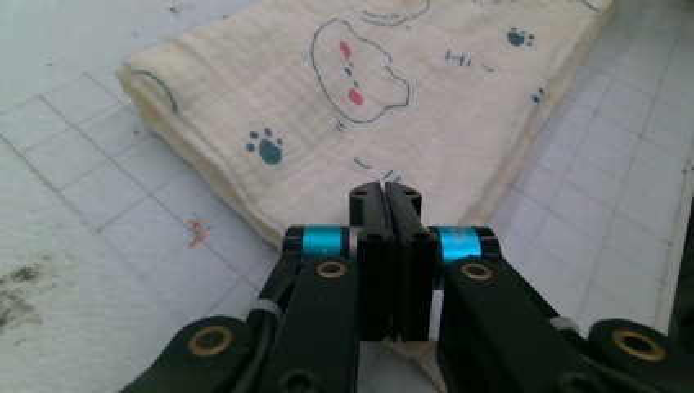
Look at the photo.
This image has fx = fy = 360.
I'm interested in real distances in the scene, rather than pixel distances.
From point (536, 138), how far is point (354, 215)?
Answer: 12.2cm.
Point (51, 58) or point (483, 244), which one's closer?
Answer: Point (483, 244).
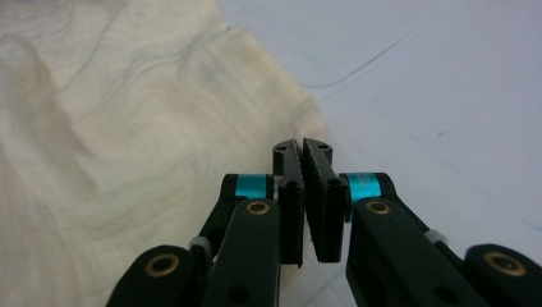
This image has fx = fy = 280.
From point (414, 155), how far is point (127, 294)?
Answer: 13.5cm.
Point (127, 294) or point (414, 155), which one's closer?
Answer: Point (127, 294).
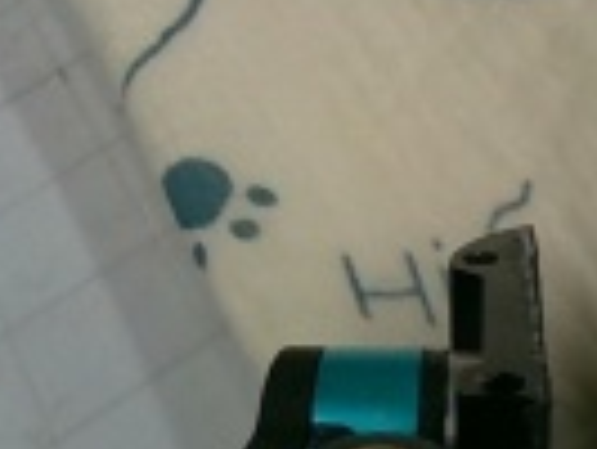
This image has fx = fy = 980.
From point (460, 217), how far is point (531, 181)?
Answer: 0.9cm.
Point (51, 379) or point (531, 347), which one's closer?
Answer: Point (531, 347).
